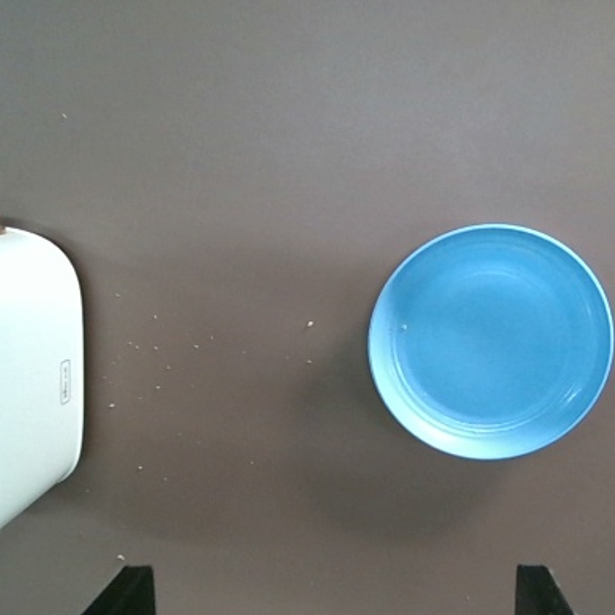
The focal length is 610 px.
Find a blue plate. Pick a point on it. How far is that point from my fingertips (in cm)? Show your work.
Where the fingertips would meet: at (337, 578), depth ≈ 16.4 cm
Blue plate: at (491, 336), depth ≈ 51.5 cm
Forward = object depth - fingertip depth = 51.5 - 16.4 = 35.1 cm
Right of the fingertips ≈ 10.7 cm
Down from the fingertips ≈ -7.1 cm
Total distance = √(forward² + right² + down²) = √(35.1² + 10.7² + (-7.1)²) = 37.4 cm
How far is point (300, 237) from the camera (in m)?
0.507
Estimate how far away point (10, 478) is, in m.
0.445
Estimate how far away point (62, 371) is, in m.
0.495
